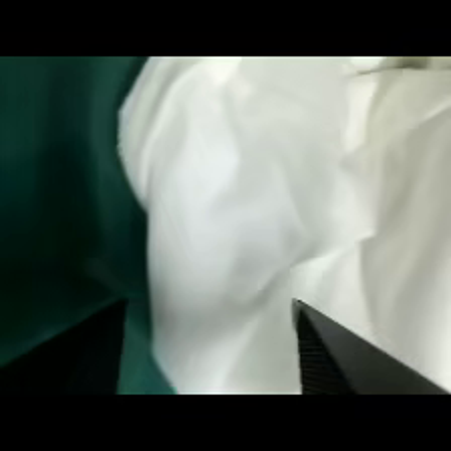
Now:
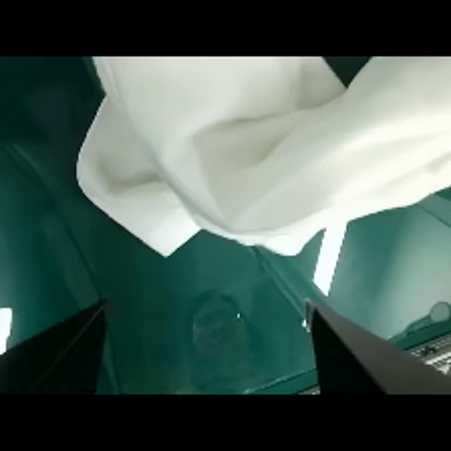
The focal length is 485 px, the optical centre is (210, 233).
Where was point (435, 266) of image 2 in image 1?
out of view
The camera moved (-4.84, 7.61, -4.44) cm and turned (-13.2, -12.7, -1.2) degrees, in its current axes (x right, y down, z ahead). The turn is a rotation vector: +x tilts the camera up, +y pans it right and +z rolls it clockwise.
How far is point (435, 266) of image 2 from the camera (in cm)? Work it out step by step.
Same point in image 1: out of view, so can't triangulate
Depth ~ 38.8 cm
